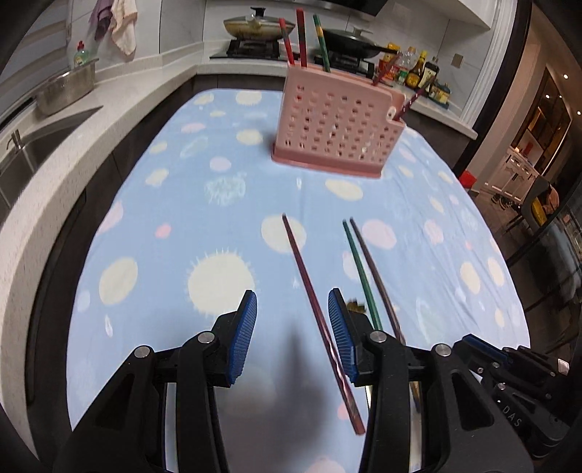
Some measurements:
larger camera distance the maroon chopstick at pixel (308, 287) or point (424, 376): the maroon chopstick at pixel (308, 287)
estimated depth of point (197, 167): 0.275 metres
depth reading for point (162, 356): 0.069 metres
estimated depth of the desk at pixel (164, 233): 0.207 metres
distance to point (207, 60) minus distance to point (142, 211): 0.367 metres
point (250, 118) z-depth: 0.388 metres
point (186, 136) distance from lens: 0.322 metres
est. distance the maroon chopstick at pixel (308, 287) to the desk at pixel (164, 233): 0.157 metres
